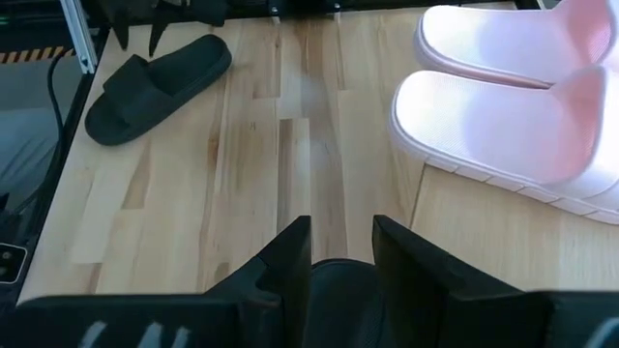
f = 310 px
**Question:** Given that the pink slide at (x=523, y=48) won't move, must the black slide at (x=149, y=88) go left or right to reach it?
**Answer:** right

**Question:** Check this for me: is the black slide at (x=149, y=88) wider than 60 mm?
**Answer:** yes

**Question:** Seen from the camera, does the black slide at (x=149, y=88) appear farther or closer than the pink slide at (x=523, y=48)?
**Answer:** farther

